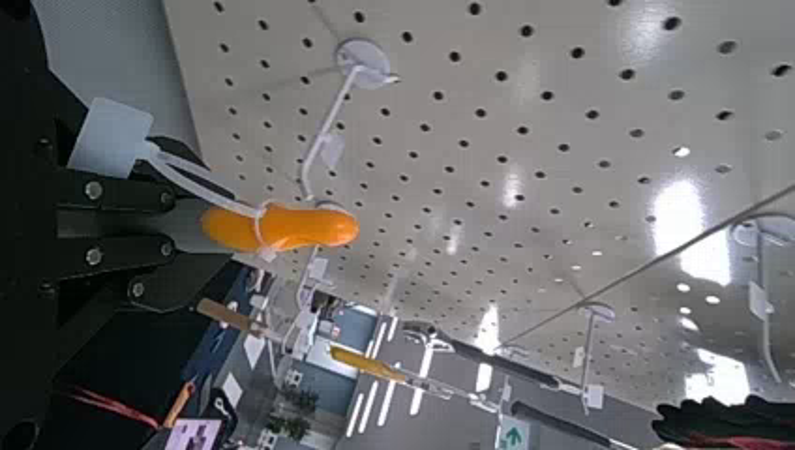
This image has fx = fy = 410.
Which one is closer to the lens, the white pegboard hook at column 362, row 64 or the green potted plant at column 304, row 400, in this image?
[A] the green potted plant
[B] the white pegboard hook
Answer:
[B]
